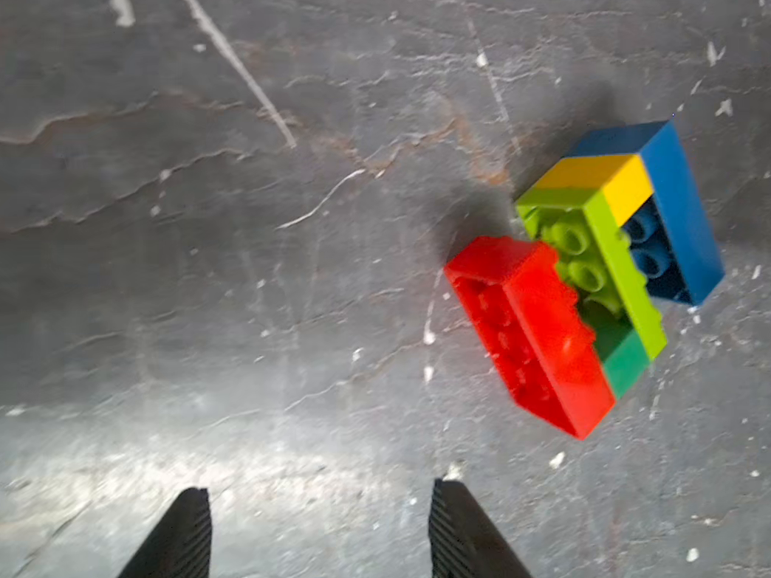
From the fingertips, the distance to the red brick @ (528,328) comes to 90 mm.
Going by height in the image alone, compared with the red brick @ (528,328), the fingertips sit lower.
